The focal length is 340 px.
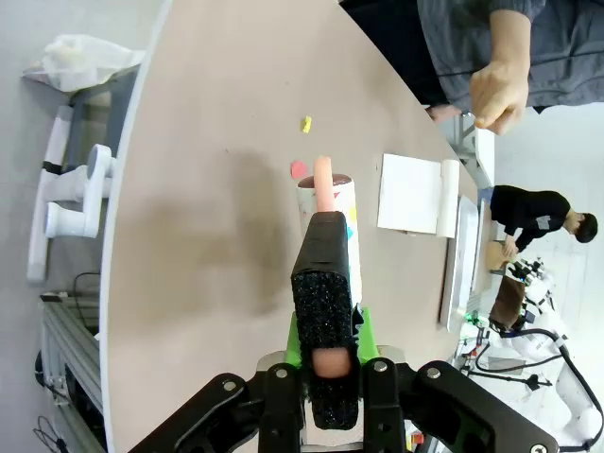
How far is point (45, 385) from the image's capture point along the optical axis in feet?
2.202

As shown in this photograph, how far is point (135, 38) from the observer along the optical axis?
0.881 metres

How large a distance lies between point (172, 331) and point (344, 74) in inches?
12.64

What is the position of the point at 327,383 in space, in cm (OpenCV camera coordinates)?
(0.9, 5.7, 11.5)

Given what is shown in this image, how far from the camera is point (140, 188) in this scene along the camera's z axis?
0.192m

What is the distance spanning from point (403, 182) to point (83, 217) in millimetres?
395

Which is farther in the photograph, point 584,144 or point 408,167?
point 584,144

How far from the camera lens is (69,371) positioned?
70.4 cm

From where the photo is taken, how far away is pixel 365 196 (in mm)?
426

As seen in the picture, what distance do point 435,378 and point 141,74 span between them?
0.223 metres

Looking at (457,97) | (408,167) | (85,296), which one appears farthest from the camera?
(85,296)

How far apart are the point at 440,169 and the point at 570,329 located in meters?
3.936

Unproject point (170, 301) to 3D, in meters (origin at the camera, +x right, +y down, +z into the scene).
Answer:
(-0.089, 0.049, 0.214)

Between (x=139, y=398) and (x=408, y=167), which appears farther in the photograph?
(x=408, y=167)

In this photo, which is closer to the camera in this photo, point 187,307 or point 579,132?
point 187,307

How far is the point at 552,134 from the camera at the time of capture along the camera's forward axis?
3160mm

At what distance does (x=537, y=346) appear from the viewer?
0.987 metres

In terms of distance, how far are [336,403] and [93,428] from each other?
32.85 inches

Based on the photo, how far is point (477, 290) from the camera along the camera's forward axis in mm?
2311

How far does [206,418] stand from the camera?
0.274 ft

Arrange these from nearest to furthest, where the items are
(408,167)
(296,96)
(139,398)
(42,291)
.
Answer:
(139,398)
(296,96)
(408,167)
(42,291)

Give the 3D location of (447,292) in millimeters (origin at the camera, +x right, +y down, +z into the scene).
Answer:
(372, 166, 805)

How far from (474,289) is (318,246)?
244.1 centimetres
